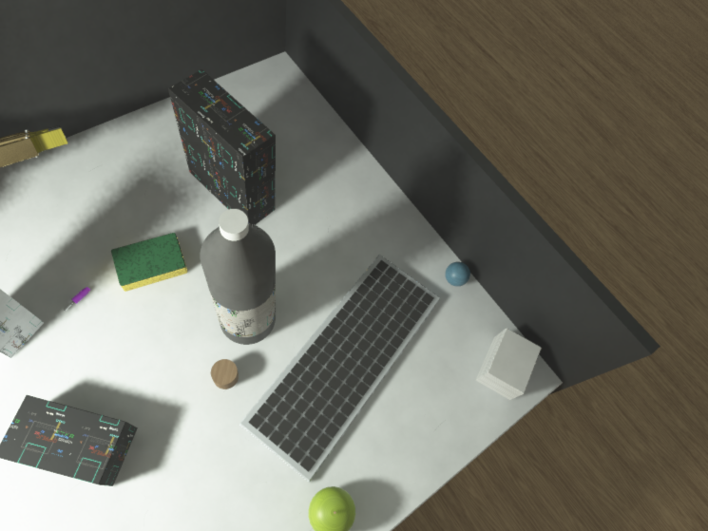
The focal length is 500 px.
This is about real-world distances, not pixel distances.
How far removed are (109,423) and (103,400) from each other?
3.24 inches

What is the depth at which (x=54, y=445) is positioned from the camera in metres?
0.638

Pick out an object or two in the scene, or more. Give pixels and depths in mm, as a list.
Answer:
- box (225, 146): 709 mm
- cylinder (224, 373): 734 mm

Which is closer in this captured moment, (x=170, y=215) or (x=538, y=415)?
(x=170, y=215)

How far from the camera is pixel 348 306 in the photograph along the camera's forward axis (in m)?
0.823

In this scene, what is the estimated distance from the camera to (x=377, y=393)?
0.787 meters

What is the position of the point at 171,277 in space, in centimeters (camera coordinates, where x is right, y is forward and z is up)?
(-29.5, 81.6, -2.0)

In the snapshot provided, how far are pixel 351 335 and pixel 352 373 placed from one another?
2.36 inches

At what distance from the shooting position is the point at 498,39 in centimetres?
220.6

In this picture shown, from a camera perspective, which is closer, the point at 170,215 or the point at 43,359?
the point at 43,359

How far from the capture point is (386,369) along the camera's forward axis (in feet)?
2.592

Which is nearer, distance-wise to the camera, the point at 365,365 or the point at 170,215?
the point at 365,365

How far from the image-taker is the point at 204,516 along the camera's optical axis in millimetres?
684

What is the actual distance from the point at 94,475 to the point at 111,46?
645mm

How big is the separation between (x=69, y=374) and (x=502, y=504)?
116.9 cm

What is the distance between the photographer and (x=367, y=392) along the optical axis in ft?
2.529

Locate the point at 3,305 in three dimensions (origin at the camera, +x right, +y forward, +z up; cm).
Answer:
(-45.9, 66.0, -5.2)

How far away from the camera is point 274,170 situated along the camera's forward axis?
2.590 ft
